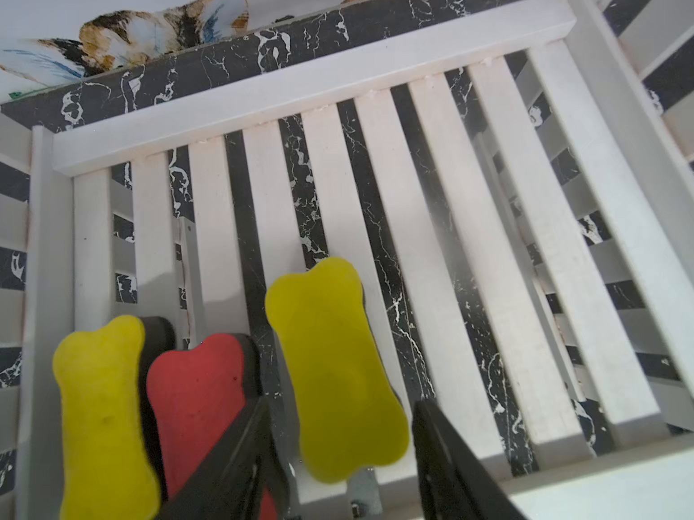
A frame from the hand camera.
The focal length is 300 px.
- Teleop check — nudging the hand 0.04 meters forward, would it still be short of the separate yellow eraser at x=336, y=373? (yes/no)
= No.
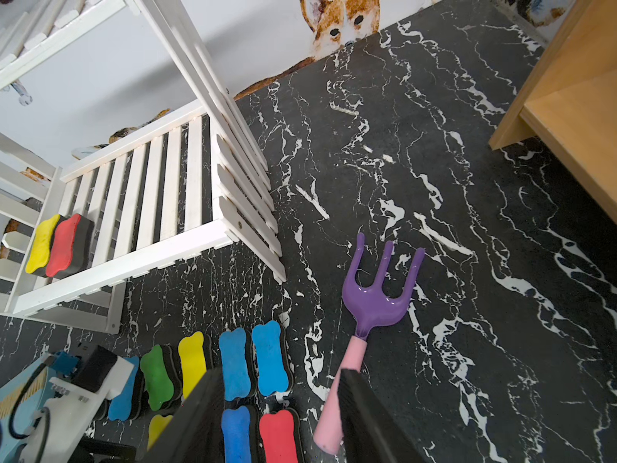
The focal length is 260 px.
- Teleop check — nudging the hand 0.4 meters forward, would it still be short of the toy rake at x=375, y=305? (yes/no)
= No.
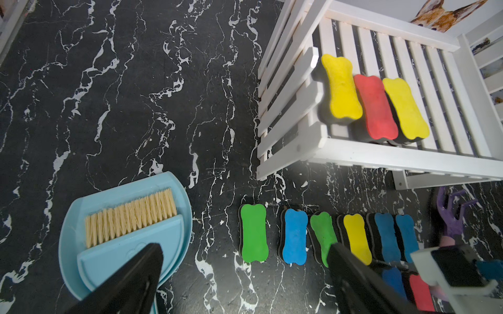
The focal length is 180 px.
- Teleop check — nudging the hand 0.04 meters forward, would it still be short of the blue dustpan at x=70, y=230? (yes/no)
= Yes.
